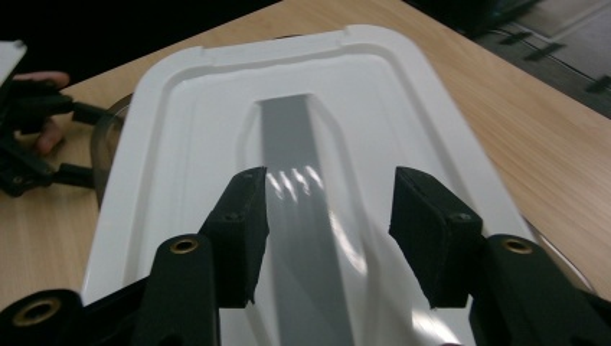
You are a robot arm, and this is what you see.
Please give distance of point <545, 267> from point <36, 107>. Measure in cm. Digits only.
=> 39.6
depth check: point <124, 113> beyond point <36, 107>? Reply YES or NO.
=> NO.
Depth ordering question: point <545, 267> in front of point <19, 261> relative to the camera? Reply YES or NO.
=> YES.
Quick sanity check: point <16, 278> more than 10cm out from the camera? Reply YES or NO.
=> YES.
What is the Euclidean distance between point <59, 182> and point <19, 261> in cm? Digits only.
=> 7.7
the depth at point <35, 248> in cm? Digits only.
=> 28.3
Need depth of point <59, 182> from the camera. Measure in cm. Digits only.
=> 28.2
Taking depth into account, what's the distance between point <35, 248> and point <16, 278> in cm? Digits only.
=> 2.7
